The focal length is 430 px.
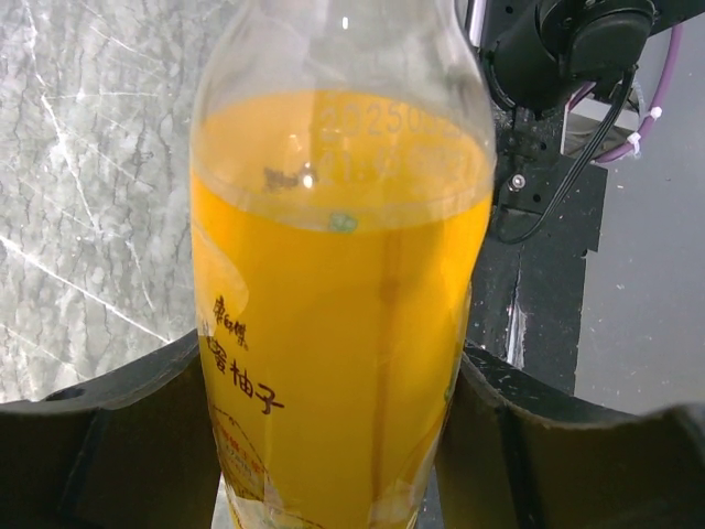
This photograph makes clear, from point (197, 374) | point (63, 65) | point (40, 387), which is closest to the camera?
point (197, 374)

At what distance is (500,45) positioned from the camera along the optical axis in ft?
0.956

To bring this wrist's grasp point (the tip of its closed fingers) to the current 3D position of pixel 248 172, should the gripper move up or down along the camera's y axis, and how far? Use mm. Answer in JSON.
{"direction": "up", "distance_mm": 34}

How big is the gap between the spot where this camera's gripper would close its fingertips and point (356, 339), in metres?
0.072

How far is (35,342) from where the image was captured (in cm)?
25.0

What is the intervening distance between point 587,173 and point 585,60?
0.120 metres

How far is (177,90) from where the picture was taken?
0.282 meters

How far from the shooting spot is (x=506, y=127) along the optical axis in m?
0.307

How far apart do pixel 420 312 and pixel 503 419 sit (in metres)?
0.048

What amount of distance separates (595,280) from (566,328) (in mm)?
44

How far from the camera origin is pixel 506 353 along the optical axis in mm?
295

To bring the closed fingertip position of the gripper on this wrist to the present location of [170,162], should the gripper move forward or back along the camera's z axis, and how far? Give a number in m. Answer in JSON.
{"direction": "forward", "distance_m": 0.126}

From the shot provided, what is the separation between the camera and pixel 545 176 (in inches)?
12.18

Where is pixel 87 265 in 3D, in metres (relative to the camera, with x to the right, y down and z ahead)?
(-0.160, -0.001, 0.260)

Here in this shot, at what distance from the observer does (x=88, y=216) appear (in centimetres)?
26.4

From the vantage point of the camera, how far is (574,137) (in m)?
0.326

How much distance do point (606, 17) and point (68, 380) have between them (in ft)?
1.129

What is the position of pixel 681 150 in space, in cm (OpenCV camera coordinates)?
(26.3, -9.3, 34.0)

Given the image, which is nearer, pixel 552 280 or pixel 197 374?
pixel 197 374

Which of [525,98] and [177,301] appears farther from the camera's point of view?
[525,98]

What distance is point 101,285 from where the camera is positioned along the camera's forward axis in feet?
0.854

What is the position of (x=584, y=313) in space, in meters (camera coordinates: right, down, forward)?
(0.168, 0.033, 0.309)

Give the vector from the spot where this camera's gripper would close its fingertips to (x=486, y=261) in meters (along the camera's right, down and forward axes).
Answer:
(0.101, -0.022, 0.153)

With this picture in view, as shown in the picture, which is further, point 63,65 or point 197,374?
point 63,65

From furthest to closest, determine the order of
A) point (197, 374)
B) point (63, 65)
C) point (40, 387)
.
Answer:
point (63, 65) → point (40, 387) → point (197, 374)

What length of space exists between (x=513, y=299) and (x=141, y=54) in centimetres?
30.0
